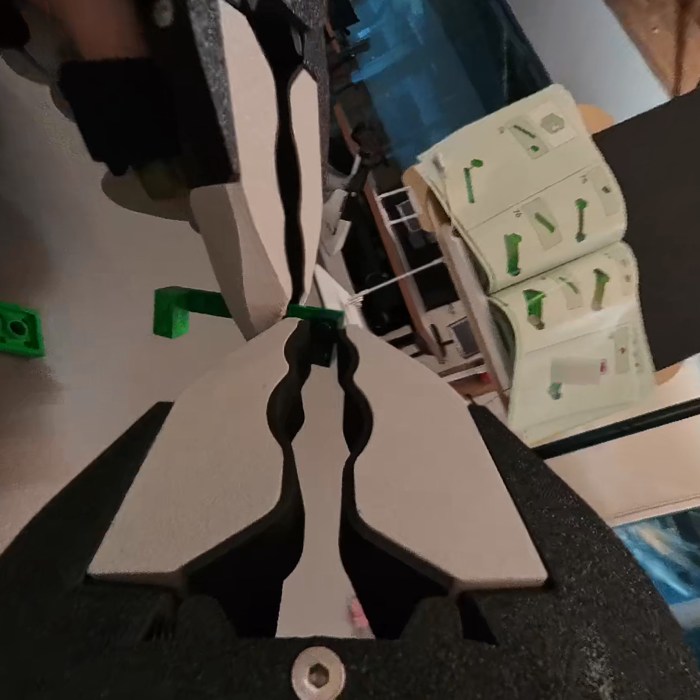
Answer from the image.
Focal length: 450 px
How far into the scene is the open instruction booklet at (x=543, y=266), counting from the camera?
(1) 11 centimetres
(2) 5 centimetres
(3) 24 centimetres
(4) 52 centimetres
Answer: 4
Estimate the distance that separates the open instruction booklet at (x=543, y=266) and the spot at pixel (x=459, y=137).
(1) 11 centimetres
(2) 28 centimetres
(3) 17 centimetres
(4) 44 centimetres
Answer: 3
Estimate the distance from the camera to the spot at pixel (x=685, y=144).
(1) 26 centimetres
(2) 247 centimetres
(3) 116 centimetres
(4) 55 centimetres
Answer: 4
